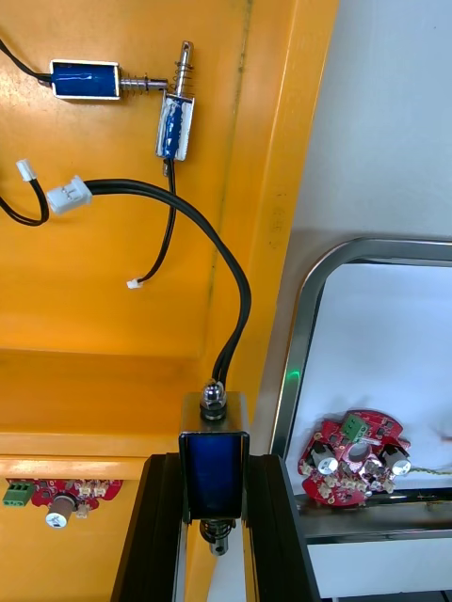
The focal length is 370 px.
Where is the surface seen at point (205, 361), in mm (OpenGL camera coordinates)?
(-7, -46, -242)

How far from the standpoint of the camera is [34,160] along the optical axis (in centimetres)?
19.0

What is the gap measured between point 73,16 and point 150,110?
51 mm

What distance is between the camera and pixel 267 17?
6.04 inches

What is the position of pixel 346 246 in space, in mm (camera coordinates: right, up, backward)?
(70, 24, -199)

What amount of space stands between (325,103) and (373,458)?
10.39 inches

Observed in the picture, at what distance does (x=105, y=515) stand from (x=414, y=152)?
346mm

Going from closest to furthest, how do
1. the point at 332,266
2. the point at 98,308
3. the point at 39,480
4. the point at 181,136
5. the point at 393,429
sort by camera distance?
1. the point at 181,136
2. the point at 332,266
3. the point at 98,308
4. the point at 39,480
5. the point at 393,429

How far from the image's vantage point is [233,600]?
1.219 ft

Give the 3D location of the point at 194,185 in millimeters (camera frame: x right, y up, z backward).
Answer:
(-12, 59, -205)

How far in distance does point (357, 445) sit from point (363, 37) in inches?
10.90

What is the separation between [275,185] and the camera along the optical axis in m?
0.145

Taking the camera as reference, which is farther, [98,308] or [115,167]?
[98,308]

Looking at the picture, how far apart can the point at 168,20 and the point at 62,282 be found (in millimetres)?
148

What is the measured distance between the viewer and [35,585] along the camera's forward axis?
325mm

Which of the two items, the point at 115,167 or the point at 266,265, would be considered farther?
the point at 115,167

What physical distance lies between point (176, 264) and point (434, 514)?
315 mm

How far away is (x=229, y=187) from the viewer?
0.206 m

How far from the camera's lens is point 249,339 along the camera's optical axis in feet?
0.561

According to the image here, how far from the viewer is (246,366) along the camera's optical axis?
0.580 ft

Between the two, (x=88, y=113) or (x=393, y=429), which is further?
(x=393, y=429)

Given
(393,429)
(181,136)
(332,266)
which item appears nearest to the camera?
(181,136)

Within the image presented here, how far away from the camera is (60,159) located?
0.192m
